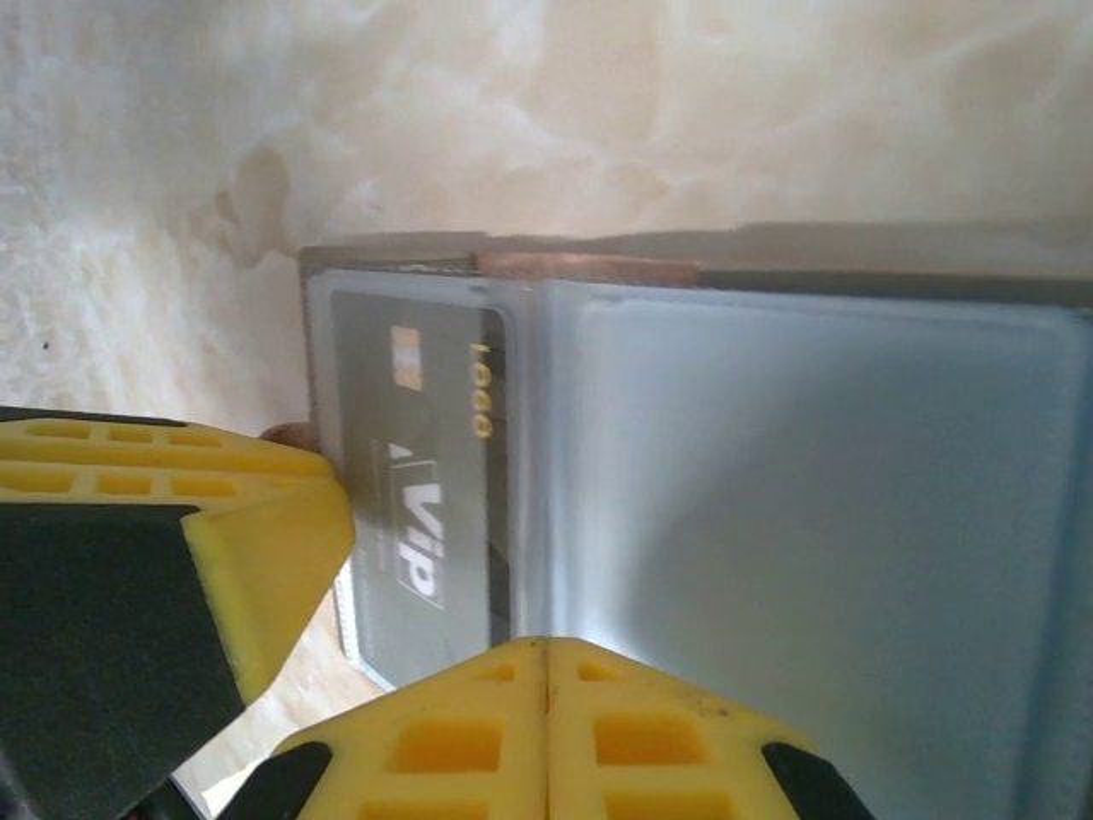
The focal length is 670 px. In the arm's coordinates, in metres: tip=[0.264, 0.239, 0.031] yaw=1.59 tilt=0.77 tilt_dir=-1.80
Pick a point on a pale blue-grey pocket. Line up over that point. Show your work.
Pale blue-grey pocket: pixel (805, 511)
Where the gripper would land: (627, 619)
Gap right in the picture ~ 0.024 m
Gap up in the picture ~ 0.026 m
Picture right, in the arm's axes = (cos(yaw), sin(yaw)) = (cos(1.59), sin(1.59)) = (-0.019, 1.000)
Picture up, in the arm's axes = (-sin(yaw), cos(yaw)) = (-1.000, -0.019)
Move = gap right * picture right + gap up * picture up = 0.024 * (-0.019, 1.000) + 0.026 * (-1.000, -0.019) = (-0.026, 0.024) m
New position = tip + move = (0.264, 0.239) + (-0.026, 0.024) = (0.238, 0.263) m
Length of the move = sqrt((-0.026)**2 + 0.024**2) = 0.035 m
Lined up already (within 0.02 m)? 0.035 >= 0.02, so no
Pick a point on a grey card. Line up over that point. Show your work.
Grey card: pixel (419, 496)
Where the gripper would land: (627, 619)
Gap right in the picture ~ -0.049 m
Gap up in the picture ~ 0.009 m
Picture right, in the arm's axes = (cos(yaw), sin(yaw)) = (cos(1.59), sin(1.59)) = (-0.019, 1.000)
Picture up, in the arm's axes = (-sin(yaw), cos(yaw)) = (-1.000, -0.019)
Move = gap right * picture right + gap up * picture up = -0.049 * (-0.019, 1.000) + 0.009 * (-1.000, -0.019) = (-0.008, -0.049) m
New position = tip + move = (0.264, 0.239) + (-0.008, -0.049) = (0.256, 0.190) m
Length of the move = sqrt((-0.008)**2 + (-0.049)**2) = 0.050 m
Lined up already (within 0.02 m)? 0.050 >= 0.02, so no
